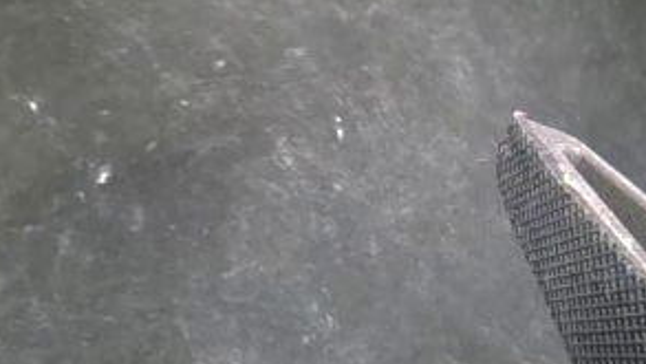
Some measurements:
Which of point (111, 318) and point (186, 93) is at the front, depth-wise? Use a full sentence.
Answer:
When point (111, 318) and point (186, 93) are compared by distance to the camera, the closer is point (111, 318).
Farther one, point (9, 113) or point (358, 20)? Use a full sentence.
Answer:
Of the two, point (9, 113) and point (358, 20), the farther is point (358, 20).
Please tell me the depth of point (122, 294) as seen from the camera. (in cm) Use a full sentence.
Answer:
From where the picture was taken, point (122, 294) is about 23.8 centimetres away.
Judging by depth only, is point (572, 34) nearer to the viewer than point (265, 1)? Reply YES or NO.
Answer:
NO
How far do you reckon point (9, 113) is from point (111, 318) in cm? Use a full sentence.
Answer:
Measured in 3D, the distance from point (9, 113) to point (111, 318) is 8.1 centimetres.
